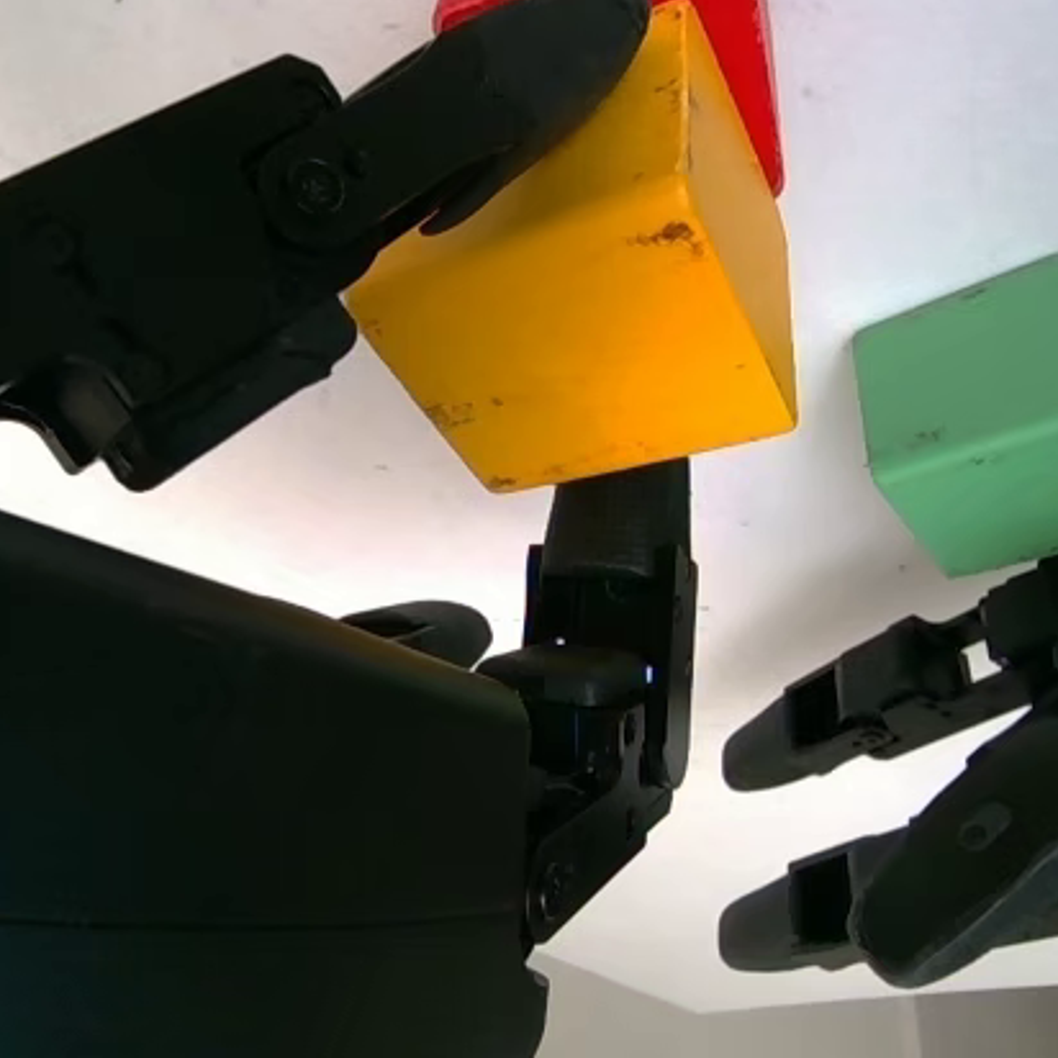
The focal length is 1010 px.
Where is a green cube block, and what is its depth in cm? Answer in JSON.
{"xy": [1005, 442], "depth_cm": 20.8}
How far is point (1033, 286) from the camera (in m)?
0.22
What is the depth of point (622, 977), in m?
0.80
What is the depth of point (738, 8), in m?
0.15
